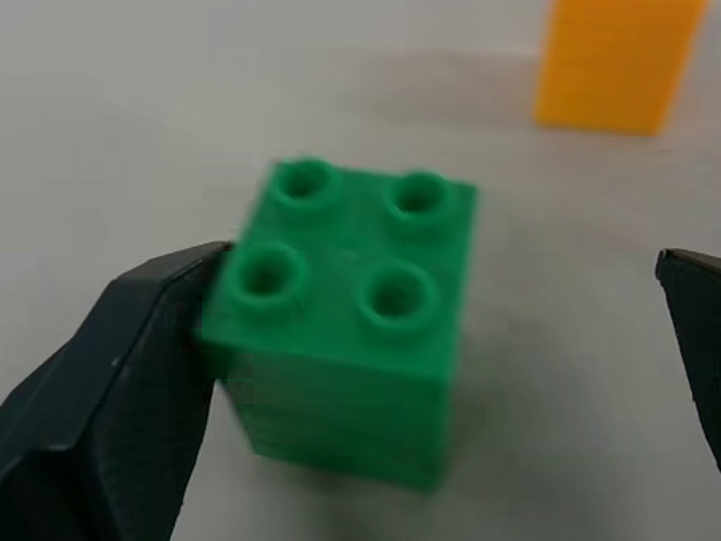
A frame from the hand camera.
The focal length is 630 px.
At what distance from the camera does point (298, 416) appear in cm? Round it.
=> 9
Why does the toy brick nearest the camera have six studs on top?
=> It actually has four studs on top, not six.
Guess how far the green cube at (350, 314) is from the lens. I need it in cm. Round it.
=> 8
Answer this for the image: point (414, 191) closer to the camera than point (48, 363)?
=> Nope.
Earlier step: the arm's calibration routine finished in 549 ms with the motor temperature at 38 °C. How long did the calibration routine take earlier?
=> 549 ms
What's the camera's distance to point (156, 291) in cm? Round it.
=> 7
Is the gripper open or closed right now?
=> The gripper is open, with its two fingers spread wide apart.
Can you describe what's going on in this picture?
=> A green toy brick with four hollow studs sits on a pale grey surface between two black gripper fingers, close to the left one. Part of an orange-yellow block is visible at the top right. The picture is a bit blurry.
